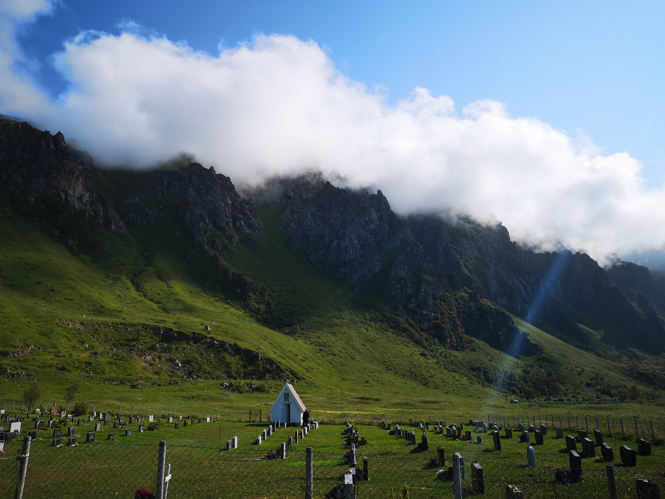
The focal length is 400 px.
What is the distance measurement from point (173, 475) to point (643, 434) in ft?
115

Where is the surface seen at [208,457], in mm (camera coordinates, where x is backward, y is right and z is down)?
(-25307, -8014, 13422)

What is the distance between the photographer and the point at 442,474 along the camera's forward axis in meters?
17.0

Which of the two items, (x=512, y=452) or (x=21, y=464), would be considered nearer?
(x=21, y=464)

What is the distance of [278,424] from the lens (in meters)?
53.7

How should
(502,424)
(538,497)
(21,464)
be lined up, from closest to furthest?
(21,464) → (538,497) → (502,424)

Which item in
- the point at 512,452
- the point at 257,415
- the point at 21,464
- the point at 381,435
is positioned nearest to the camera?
the point at 21,464

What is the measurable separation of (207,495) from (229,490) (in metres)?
1.12

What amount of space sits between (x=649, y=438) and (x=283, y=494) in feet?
101

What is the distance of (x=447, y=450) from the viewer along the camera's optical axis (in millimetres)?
27891

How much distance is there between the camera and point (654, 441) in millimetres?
29275

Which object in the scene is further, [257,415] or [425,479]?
[257,415]

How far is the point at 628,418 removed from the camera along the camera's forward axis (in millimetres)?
54401

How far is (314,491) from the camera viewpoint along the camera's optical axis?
615 inches

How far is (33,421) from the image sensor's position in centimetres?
3992

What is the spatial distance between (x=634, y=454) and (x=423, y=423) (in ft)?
114

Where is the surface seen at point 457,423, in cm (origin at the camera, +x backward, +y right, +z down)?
(-5723, 1782, 2490)

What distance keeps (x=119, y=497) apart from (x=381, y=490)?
31.5 ft

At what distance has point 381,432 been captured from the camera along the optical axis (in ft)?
147

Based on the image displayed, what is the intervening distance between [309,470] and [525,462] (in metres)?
18.3

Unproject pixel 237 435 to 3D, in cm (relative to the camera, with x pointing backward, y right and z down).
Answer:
(-3971, -965, 1883)

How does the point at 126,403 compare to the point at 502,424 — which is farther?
the point at 126,403

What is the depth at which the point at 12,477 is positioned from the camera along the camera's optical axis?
1681 cm
